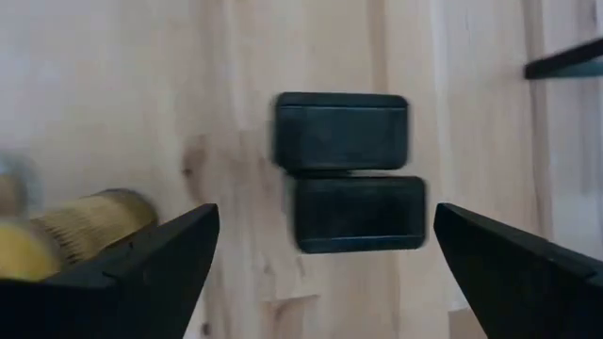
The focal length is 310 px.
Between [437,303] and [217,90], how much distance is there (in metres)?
0.213

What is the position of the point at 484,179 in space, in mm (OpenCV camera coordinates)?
(133, 7, 221)

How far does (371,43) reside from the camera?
207mm

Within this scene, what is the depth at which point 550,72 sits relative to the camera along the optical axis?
20.7 centimetres

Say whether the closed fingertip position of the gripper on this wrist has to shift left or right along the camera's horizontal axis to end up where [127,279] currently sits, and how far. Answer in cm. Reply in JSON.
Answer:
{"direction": "left", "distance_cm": 4.5}

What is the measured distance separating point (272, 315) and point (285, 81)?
15.7 cm

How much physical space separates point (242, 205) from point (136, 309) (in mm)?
138

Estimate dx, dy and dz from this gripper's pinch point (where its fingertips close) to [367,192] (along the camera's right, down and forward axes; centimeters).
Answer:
(1.7, -0.9, 1.6)

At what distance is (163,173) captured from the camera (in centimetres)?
19.5

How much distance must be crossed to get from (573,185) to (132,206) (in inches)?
12.06

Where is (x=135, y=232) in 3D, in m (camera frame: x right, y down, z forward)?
(-0.088, 0.033, 0.161)

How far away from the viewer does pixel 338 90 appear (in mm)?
206

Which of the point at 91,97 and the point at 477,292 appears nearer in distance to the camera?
the point at 477,292

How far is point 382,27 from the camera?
20.8 centimetres

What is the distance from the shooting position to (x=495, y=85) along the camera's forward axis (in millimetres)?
219

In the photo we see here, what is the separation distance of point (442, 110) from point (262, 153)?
0.129m

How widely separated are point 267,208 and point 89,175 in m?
0.112

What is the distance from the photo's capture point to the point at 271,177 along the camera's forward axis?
203 mm

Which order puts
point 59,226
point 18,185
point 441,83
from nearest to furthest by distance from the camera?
point 59,226 < point 18,185 < point 441,83

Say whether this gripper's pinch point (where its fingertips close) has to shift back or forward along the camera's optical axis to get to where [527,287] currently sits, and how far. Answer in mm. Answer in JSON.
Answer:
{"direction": "back", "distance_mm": 40}

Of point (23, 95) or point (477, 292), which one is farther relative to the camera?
point (23, 95)

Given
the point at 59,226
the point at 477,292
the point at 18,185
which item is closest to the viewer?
the point at 477,292

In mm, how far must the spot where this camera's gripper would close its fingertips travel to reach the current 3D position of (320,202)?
16

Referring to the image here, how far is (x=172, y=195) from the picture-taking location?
196mm

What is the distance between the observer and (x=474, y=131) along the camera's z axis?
21.9 cm

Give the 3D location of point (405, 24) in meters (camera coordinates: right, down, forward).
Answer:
(0.072, -0.099, 0.210)
